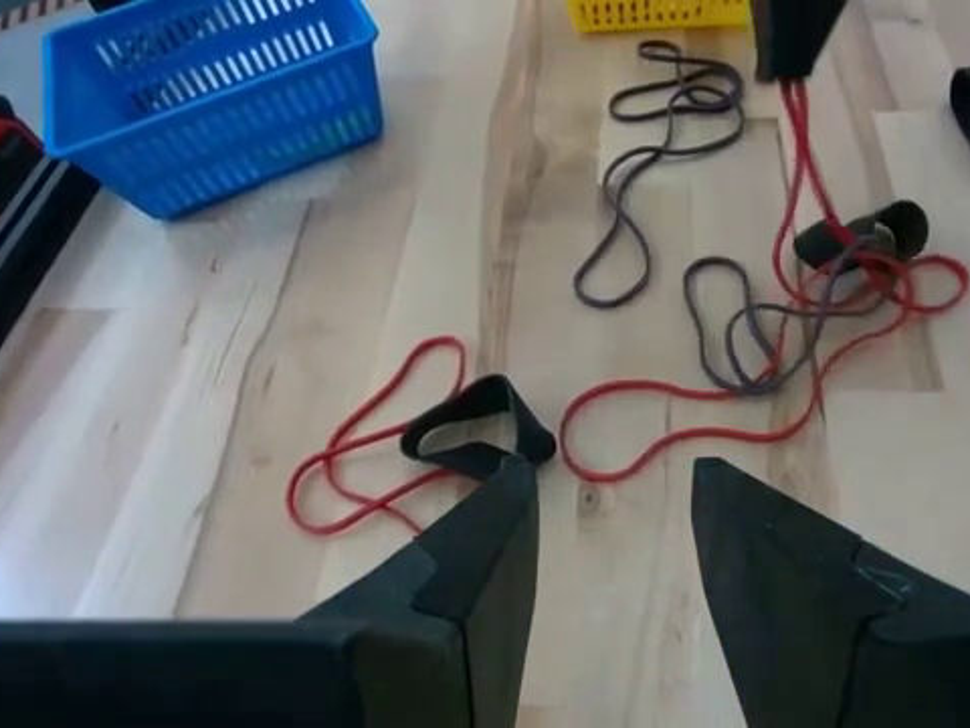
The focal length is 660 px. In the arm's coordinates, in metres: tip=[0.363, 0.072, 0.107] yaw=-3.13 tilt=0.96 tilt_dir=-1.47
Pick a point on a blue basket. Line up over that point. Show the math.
Blue basket: at (144, 61)
Where the gripper would land: (637, 638)
Gap right in the image ≈ -0.247 m
Gap up in the image ≈ 0.295 m
Image right, in the arm's axes = (cos(yaw), sin(yaw)) = (cos(-3.13), sin(-3.13)) = (-1.000, -0.012)
Image up, in the arm's axes = (-sin(yaw), cos(yaw)) = (0.012, -1.000)
Move = gap right * image right + gap up * image up = -0.247 * (-1.000, -0.012) + 0.295 * (0.012, -1.000) = (0.251, -0.292) m
Goal = tip + move = (0.363, 0.072) + (0.251, -0.292) = (0.614, -0.220) m
Distance to move = sqrt(0.251^2 + (-0.292)^2) = 0.385 m
Lined up before the move (within 0.02 m)? 0.385 >= 0.02, so no
